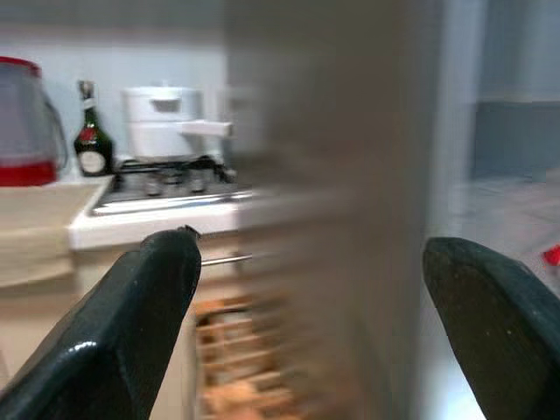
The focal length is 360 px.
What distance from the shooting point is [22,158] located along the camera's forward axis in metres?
0.804

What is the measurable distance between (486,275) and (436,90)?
4.81 inches

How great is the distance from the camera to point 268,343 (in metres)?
0.482

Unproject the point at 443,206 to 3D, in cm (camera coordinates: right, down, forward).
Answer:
(8.2, -0.2, 18.6)

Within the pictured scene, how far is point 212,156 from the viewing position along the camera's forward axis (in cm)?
89.6

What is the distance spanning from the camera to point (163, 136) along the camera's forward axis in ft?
2.675

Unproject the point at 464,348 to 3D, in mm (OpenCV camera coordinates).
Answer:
(42, 32, 83)

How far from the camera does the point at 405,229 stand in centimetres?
19.0

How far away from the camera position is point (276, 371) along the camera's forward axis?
1.469 ft

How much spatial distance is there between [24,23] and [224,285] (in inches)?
33.28

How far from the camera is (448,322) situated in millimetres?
90

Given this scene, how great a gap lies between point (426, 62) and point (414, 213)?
0.074 m

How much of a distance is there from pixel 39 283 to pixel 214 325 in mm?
268

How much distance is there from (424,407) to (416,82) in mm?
187

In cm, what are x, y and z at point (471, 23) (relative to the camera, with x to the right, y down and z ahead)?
(8.4, -8.5, 16.0)

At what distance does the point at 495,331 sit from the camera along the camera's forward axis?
7.0 cm

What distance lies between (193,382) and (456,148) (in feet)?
2.084

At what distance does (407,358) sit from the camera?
0.206 metres

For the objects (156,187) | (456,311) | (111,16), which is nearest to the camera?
(456,311)

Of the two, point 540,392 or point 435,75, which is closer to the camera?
point 540,392

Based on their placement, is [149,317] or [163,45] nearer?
[149,317]

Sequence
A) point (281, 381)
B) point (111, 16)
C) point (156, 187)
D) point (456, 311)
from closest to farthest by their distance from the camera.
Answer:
1. point (456, 311)
2. point (281, 381)
3. point (156, 187)
4. point (111, 16)

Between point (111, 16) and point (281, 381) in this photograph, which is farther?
point (111, 16)
